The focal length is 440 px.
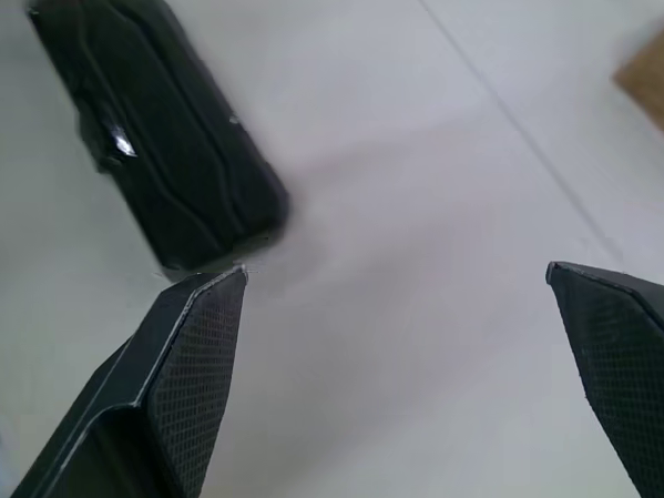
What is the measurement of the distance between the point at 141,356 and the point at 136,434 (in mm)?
11

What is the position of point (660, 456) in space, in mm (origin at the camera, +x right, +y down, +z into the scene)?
(51, 32, 66)

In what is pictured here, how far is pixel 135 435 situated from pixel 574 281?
87mm

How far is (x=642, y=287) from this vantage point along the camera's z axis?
0.076m

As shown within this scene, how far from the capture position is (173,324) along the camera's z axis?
2.68 inches

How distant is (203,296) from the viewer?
3.06 inches

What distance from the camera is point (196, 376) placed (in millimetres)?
71

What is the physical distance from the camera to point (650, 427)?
0.223 feet

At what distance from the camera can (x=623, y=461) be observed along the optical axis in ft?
0.247

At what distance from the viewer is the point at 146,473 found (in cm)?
6.2

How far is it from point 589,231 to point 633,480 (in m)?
0.316

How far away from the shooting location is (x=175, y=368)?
0.210ft

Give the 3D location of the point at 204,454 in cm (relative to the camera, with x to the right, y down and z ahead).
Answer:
(-2.2, 3.5, 7.3)

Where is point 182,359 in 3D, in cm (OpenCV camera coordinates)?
(-2.3, 1.7, 6.6)

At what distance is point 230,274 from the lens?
9.4 centimetres
